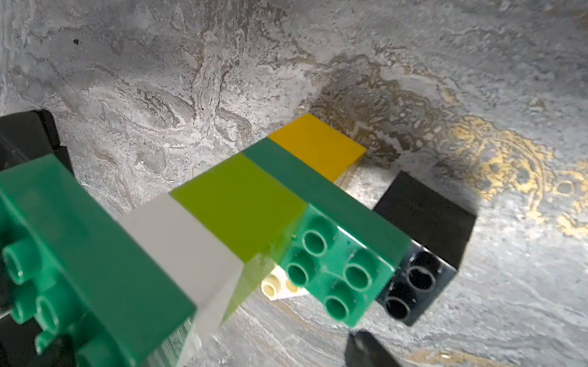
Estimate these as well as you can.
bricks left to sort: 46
Estimate depth: the spot at 243,204. Use centimetres. -> 12.5
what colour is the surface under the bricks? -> mostly grey, with some gold patches
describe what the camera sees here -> Several chunky toy building bricks in green, lime, white, yellow and black are seen close up over a grey marbled surface with gold patches.
Taking depth into account, what's the distance between the spot at 243,204 and the spot at pixel 189,78, in centimetres? -> 12.2
please estimate depth for the spot at pixel 540,265
Use centimetres. -> 17.0
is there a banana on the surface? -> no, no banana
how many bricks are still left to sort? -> There are 46 bricks left to sort.
